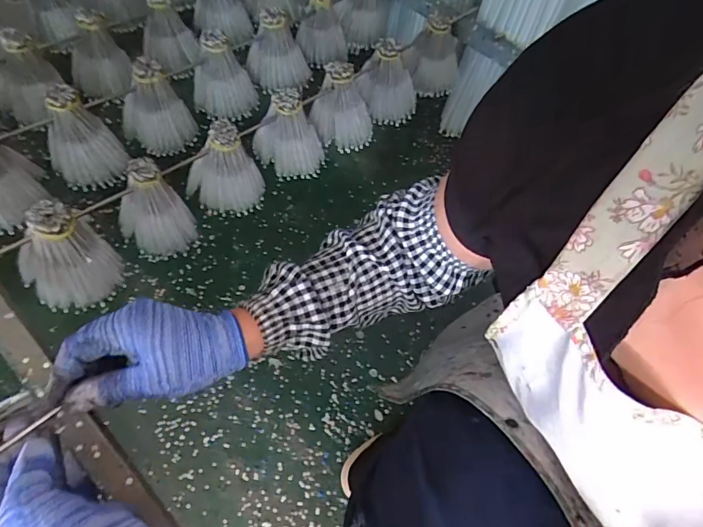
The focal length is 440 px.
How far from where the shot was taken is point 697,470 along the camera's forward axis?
228 mm

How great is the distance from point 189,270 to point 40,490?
0.580 metres

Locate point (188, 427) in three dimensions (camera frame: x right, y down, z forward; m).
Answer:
(-0.247, 0.248, 0.663)

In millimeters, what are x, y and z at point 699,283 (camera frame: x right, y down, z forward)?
(141, 8, 183)

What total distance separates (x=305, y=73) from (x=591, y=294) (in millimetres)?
588

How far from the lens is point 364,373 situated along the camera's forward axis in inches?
29.48

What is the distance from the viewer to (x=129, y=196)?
461 millimetres

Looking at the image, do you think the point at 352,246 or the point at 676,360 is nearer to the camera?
the point at 676,360

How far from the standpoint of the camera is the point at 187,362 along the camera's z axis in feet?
1.104

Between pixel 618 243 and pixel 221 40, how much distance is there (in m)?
0.550

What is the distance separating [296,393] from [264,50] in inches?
20.93

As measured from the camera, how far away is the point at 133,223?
47.8 centimetres

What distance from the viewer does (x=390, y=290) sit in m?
0.444

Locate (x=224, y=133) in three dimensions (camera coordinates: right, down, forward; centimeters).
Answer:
(-14.1, -14.4, 48.1)

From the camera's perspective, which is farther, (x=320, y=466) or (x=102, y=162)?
(x=320, y=466)

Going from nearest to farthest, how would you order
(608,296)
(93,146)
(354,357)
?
1. (608,296)
2. (93,146)
3. (354,357)

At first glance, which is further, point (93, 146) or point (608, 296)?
point (93, 146)

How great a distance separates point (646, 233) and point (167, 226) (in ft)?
1.412

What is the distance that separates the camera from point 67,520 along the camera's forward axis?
23.8cm

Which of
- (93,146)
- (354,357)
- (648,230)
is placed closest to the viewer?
(648,230)

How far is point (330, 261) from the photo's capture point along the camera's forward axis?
1.393ft

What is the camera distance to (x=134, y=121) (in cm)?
56.4

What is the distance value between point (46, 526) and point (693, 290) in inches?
13.05
